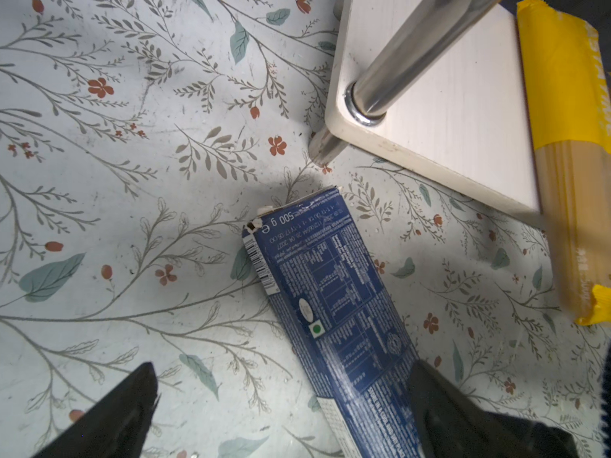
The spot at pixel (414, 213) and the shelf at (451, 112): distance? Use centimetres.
8.6cm
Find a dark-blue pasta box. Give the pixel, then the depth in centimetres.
(331, 297), 16.5cm
